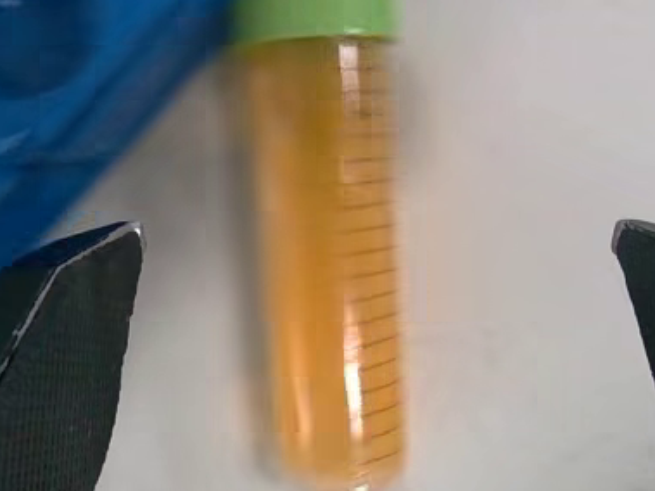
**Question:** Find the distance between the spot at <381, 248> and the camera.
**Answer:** 147 millimetres

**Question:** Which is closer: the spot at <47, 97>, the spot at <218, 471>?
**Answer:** the spot at <47, 97>

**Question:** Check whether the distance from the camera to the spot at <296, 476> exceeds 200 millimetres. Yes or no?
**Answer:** no

